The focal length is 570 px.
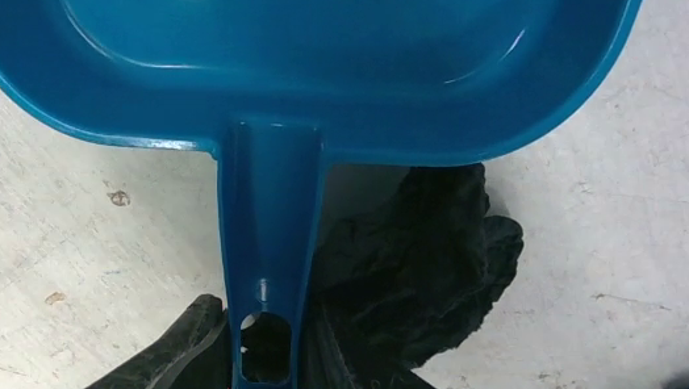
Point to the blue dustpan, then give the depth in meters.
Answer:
(275,40), 0.124 meters

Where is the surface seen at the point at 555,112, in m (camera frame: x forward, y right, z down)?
(0.108, 0.037, -0.014)

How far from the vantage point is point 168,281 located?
0.155m

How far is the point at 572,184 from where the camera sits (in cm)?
14.4

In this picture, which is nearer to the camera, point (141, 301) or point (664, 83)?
point (664, 83)

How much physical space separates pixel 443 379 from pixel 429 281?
0.188ft

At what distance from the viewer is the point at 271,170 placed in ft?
0.384

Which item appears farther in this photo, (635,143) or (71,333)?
(71,333)

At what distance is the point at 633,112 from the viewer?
0.444 ft

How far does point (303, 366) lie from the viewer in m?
0.130

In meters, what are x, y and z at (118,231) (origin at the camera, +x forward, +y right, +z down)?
(0.146, -0.060, 0.010)

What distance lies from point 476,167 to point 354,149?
34mm

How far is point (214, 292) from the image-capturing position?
6.23 inches

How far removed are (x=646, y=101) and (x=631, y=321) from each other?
0.067 meters

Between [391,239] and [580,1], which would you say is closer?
[580,1]

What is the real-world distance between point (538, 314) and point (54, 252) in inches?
5.36

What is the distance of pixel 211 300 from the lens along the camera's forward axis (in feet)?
0.412

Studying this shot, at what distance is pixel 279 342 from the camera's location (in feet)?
0.425
